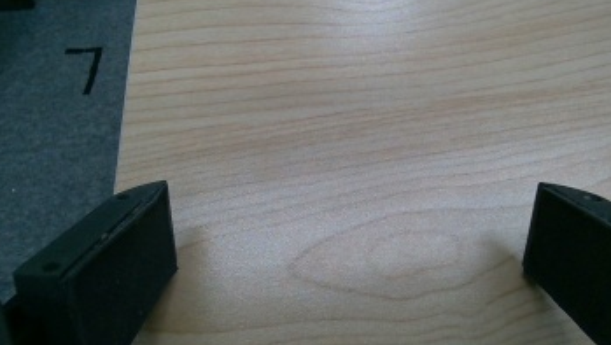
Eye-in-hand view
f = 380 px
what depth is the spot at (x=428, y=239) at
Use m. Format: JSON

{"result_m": 0.100}

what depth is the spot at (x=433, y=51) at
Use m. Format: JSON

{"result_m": 0.130}

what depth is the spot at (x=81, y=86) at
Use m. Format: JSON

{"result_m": 0.984}

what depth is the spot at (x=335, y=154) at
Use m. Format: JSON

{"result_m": 0.112}

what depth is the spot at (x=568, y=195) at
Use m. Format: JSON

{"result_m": 0.076}

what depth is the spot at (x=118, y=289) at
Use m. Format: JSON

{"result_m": 0.067}

